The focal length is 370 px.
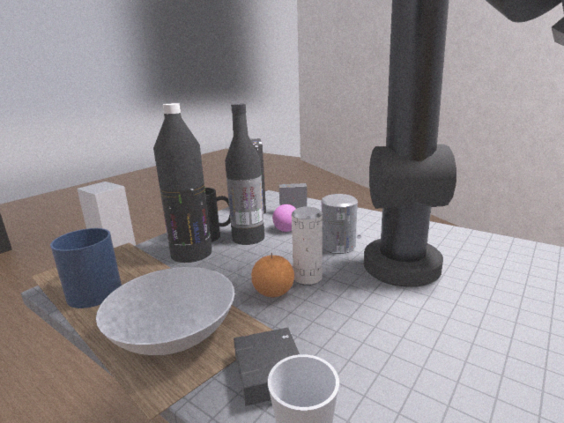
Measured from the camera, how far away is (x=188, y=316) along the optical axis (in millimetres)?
583

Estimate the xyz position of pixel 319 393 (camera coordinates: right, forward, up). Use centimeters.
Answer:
(3.8, 37.8, -18.5)

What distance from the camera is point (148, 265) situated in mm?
756

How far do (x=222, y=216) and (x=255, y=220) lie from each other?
0.704 feet

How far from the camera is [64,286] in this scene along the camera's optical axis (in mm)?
616

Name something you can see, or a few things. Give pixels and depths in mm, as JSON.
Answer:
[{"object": "bowl", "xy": [166, 310], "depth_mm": 598}, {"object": "box", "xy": [261, 360], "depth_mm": 455}, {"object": "mug", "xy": [86, 266], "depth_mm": 602}, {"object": "can", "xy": [339, 223], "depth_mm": 747}]

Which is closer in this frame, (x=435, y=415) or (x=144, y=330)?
(x=435, y=415)

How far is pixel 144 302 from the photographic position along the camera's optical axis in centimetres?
59.2

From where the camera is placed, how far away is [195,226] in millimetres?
744

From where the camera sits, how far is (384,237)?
0.68 meters

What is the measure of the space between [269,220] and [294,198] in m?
0.09

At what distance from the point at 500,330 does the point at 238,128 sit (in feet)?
1.90

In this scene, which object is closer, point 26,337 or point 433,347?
point 433,347

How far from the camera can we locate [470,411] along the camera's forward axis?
41.1cm

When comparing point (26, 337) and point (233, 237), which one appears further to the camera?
point (26, 337)

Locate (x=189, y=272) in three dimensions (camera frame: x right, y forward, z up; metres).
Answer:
(-0.156, 0.624, -0.103)

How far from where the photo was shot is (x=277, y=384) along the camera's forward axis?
365 millimetres

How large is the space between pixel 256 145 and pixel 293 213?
0.37m
